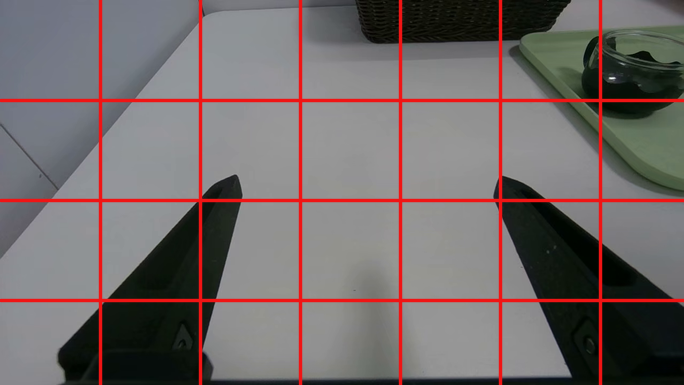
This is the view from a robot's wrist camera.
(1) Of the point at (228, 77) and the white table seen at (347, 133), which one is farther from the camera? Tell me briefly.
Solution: the point at (228, 77)
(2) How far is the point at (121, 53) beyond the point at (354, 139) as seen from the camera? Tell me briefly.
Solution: by 0.077 m
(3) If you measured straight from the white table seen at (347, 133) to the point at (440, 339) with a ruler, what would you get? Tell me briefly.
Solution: Somewhere around 0.188 m.
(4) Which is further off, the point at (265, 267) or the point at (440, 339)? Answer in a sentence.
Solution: The point at (265, 267) sits farther back.
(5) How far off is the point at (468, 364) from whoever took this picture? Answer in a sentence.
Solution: The depth is 0.166 m.
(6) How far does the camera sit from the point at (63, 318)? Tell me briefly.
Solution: 0.191 m from the camera.
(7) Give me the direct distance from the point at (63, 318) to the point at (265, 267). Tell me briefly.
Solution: Roughly 0.114 m.
